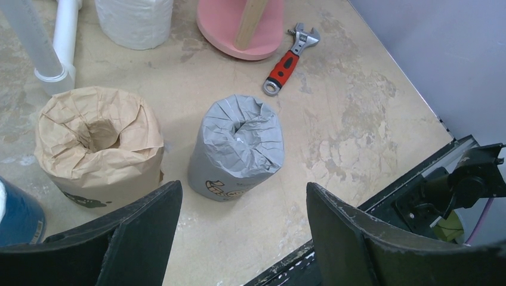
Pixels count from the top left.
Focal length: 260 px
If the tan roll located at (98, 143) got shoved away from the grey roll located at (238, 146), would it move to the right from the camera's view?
no
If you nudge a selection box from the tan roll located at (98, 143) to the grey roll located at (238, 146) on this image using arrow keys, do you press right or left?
right
